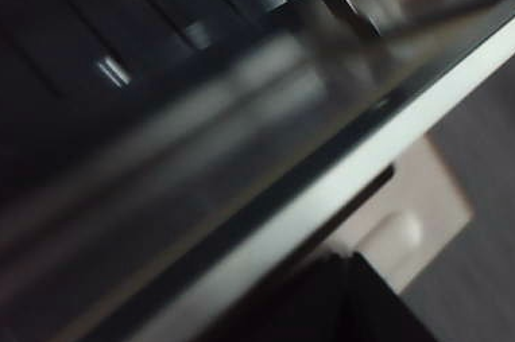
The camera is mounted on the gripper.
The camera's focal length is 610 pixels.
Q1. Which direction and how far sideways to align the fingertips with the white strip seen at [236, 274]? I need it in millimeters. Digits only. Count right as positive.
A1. -18

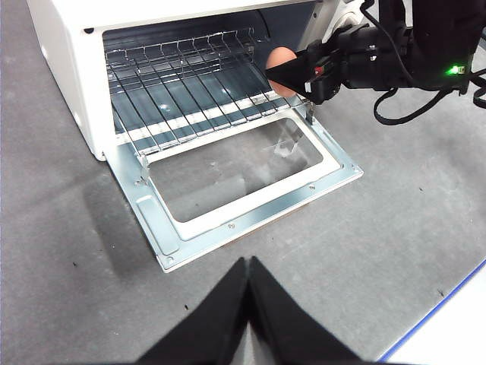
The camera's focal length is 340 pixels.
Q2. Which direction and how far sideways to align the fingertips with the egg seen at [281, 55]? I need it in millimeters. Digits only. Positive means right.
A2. 38

